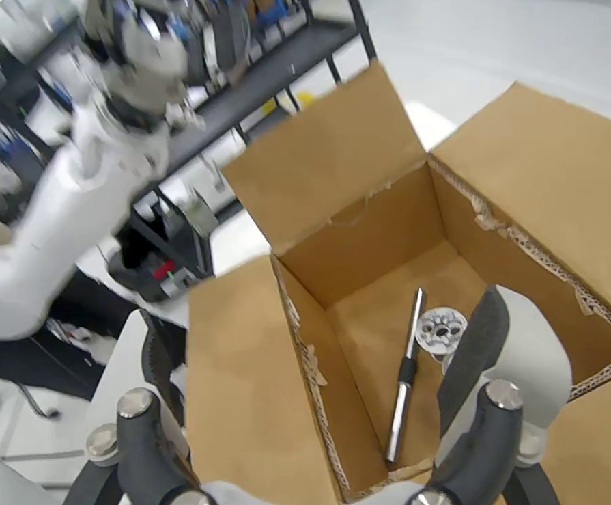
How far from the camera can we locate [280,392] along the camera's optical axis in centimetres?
30.0

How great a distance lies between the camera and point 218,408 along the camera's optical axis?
0.320m

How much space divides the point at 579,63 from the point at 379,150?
5.450 feet

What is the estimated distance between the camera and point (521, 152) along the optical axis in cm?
32.6

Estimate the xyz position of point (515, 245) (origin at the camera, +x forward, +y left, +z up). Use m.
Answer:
(0.289, -0.191, 0.003)

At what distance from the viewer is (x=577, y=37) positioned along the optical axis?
59.02 inches

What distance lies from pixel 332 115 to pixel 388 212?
0.469 feet

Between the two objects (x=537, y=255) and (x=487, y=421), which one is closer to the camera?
(x=487, y=421)

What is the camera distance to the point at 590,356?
25.0 centimetres

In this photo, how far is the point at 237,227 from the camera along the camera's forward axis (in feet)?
2.621

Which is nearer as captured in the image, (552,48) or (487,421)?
(487,421)

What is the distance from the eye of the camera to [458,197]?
0.367 m

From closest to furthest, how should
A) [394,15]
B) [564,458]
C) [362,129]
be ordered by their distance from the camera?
[564,458] < [362,129] < [394,15]

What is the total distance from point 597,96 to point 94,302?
1956mm

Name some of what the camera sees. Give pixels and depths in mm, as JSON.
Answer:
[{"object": "rod", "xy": [405, 373], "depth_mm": 392}]

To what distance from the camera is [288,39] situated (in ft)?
3.461

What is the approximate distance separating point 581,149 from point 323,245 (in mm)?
303

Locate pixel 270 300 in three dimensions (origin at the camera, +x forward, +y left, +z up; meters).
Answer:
(0.377, 0.041, -0.060)
